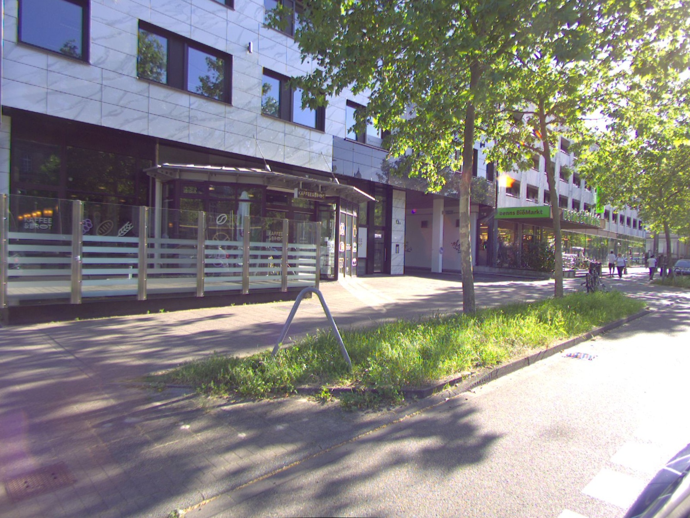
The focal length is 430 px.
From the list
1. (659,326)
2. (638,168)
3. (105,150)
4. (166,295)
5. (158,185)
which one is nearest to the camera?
(166,295)

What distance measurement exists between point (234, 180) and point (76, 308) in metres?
6.60

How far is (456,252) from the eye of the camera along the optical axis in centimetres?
2899

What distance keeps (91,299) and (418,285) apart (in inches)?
441

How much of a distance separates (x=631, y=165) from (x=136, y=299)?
1154 inches

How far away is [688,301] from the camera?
15076 millimetres

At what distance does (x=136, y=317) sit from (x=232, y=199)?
612cm

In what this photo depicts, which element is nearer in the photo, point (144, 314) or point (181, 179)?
point (144, 314)

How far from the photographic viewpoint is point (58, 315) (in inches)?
297

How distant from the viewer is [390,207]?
21806 mm

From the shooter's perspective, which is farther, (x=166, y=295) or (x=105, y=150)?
(x=105, y=150)

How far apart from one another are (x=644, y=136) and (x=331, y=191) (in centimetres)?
951

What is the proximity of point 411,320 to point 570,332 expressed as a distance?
2806 millimetres

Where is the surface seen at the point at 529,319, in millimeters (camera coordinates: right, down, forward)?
(3208, 1016, 7564)

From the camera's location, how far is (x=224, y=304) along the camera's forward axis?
9.88 metres

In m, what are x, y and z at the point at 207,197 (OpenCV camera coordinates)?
(-4.22, -1.80, 12.98)

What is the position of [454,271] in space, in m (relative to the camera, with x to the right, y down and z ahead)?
(6.24, 0.68, 24.62)

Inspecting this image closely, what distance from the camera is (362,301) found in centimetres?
1126

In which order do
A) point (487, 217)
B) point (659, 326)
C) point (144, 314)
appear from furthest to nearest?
1. point (487, 217)
2. point (659, 326)
3. point (144, 314)

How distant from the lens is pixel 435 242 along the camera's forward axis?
83.4 ft

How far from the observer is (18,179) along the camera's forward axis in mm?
11462

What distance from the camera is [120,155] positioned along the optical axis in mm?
13014

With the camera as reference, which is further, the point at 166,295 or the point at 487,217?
the point at 487,217
